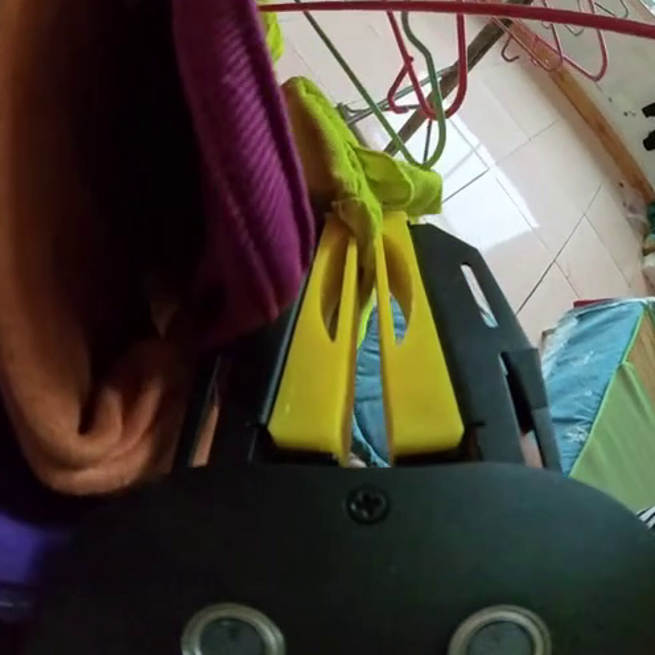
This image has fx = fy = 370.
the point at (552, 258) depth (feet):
6.4
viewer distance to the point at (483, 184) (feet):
6.2
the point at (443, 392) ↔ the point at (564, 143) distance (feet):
10.3
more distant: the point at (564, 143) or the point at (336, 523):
point at (564, 143)
